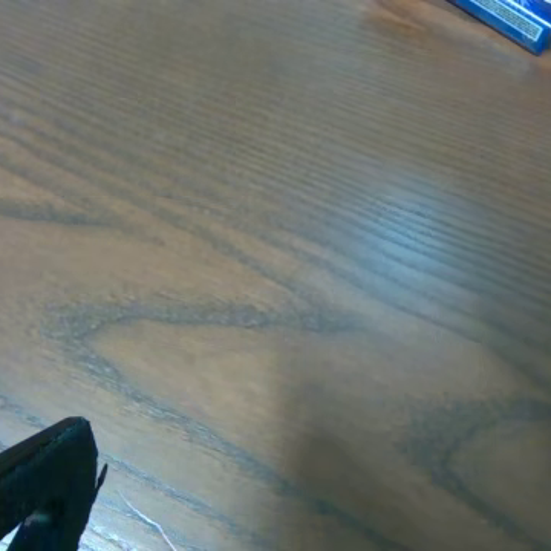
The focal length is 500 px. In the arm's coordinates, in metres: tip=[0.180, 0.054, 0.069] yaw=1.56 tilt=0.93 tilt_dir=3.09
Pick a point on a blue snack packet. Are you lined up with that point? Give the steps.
Blue snack packet: at (533, 22)
Going straight down, the gripper lands at: (314, 492)
Offset right in the picture ≈ 0.107 m
Offset up in the picture ≈ 0.223 m
Picture right, in the arm's axes = (cos(yaw), sin(yaw)) = (cos(1.56), sin(1.56)) = (0.011, 1.000)
Picture up, in the arm's axes = (-sin(yaw), cos(yaw)) = (-1.000, 0.011)
Move = offset right · picture right + offset up · picture up = 0.107 · (0.011, 1.000) + 0.223 · (-1.000, 0.011) = (-0.222, 0.109) m
New position = tip + move = (0.180, 0.054) + (-0.222, 0.109) = (-0.042, 0.163) m
Length of the move = √((-0.222)² + 0.109²) = 0.247 m
Lined up (within 0.02 m)? 0.247 ≥ 0.02, so no
